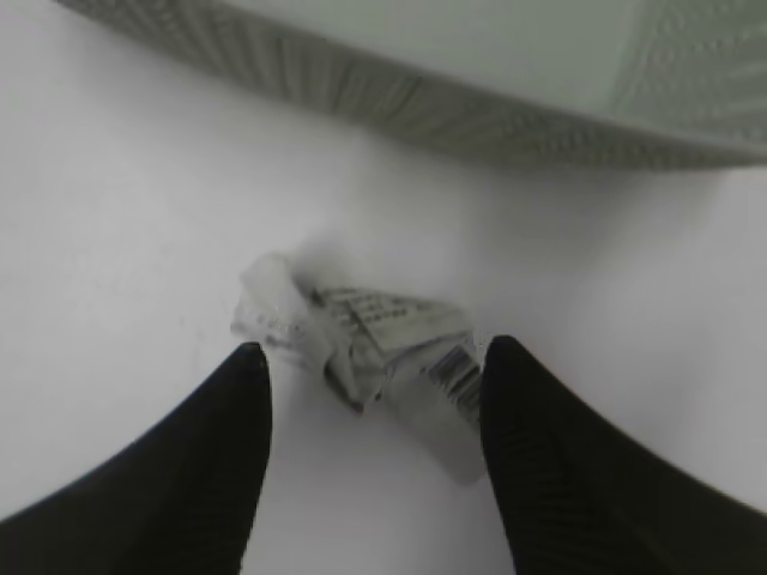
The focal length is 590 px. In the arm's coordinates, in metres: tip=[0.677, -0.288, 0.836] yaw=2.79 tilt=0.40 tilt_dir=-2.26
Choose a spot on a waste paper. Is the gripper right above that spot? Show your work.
Waste paper: at (360, 336)
Going straight down, the gripper lands at: (361, 359)
Gap right in the picture ≈ 0.000 m
Gap up in the picture ≈ 0.005 m
Picture right, in the arm's axes = (cos(yaw), sin(yaw)) = (cos(2.79), sin(2.79)) = (-0.939, 0.344)
Picture up, in the arm's axes = (-sin(yaw), cos(yaw)) = (-0.344, -0.939)
Move = gap right * picture right + gap up * picture up = 0.000 * (-0.939, 0.344) + 0.005 * (-0.344, -0.939) = (-0.002, -0.005) m
New position = tip + move = (0.677, -0.288) + (-0.002, -0.005) = (0.675, -0.293) m
Distance to move = sqrt((-0.002)^2 + (-0.005)^2) = 0.005 m
Lined up (within 0.02 m)? 0.005 < 0.02, so yes
